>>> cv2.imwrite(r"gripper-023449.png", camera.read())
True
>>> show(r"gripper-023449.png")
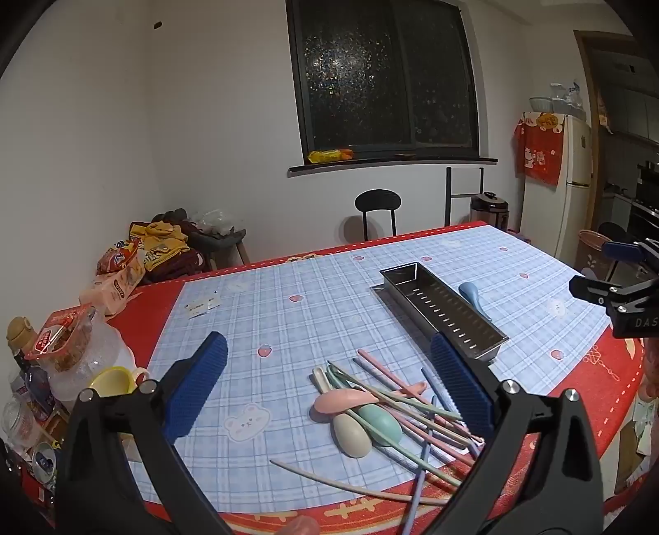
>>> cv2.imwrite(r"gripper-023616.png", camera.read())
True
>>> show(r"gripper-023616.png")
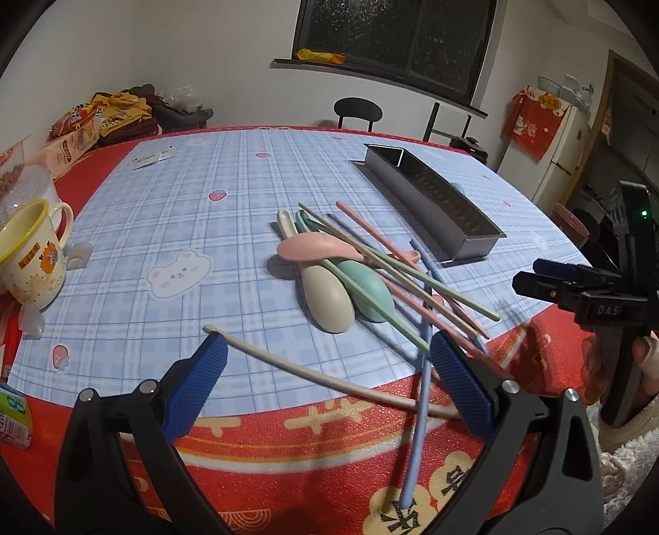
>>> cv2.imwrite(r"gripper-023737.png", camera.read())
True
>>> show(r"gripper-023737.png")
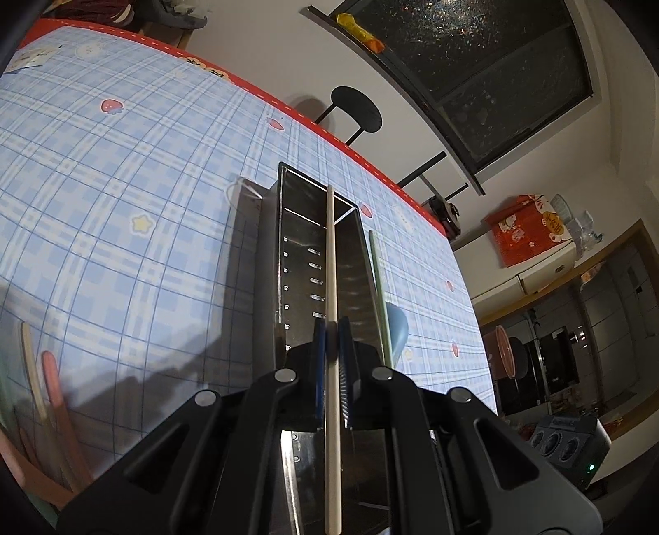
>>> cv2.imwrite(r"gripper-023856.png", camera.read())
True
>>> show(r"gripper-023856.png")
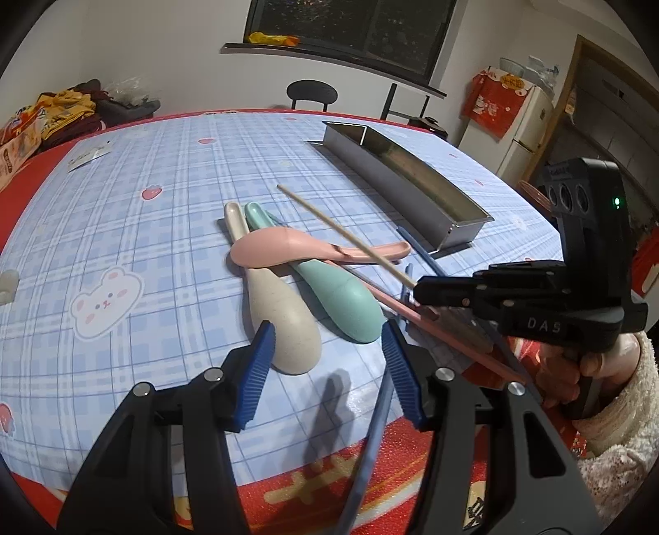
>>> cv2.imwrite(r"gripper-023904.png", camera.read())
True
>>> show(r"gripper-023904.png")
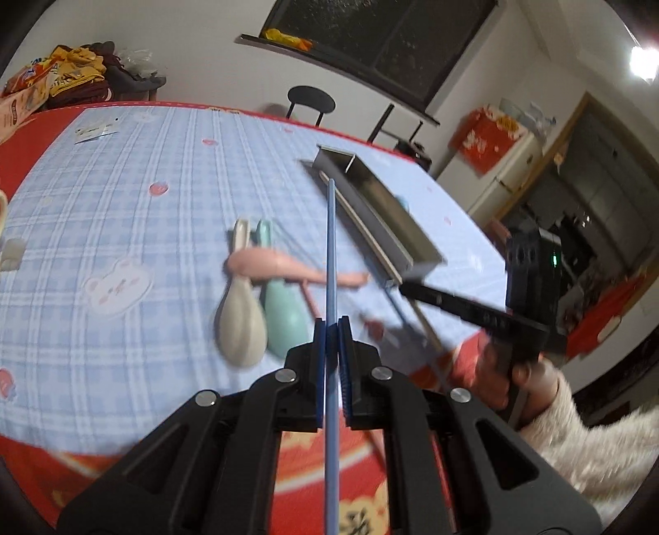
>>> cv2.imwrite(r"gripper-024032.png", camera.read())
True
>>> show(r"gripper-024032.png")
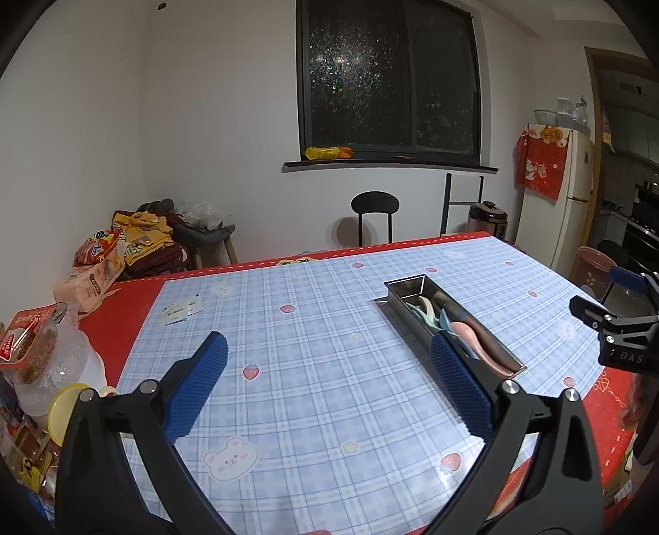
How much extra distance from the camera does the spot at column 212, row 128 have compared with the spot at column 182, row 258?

0.9 feet

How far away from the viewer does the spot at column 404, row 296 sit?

1.6 feet

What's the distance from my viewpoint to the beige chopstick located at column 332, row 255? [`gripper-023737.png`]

0.5 feet

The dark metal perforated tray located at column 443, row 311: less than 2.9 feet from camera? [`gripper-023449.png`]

Yes

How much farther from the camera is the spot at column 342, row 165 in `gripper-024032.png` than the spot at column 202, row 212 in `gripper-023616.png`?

3.4 feet

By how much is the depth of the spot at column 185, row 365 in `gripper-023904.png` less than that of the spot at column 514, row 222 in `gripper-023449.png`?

5.6 feet

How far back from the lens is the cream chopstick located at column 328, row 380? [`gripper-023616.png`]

0.5 feet

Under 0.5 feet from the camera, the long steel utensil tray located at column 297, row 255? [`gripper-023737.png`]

No

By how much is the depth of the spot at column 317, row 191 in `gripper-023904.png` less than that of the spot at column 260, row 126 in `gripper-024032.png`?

2.4 feet

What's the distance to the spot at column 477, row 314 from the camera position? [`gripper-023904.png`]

0.6 feet

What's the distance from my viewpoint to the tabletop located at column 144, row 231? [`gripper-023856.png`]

0.6 feet

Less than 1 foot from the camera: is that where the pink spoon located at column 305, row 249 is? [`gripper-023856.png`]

Yes

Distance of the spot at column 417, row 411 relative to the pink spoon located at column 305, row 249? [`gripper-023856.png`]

0.4 feet

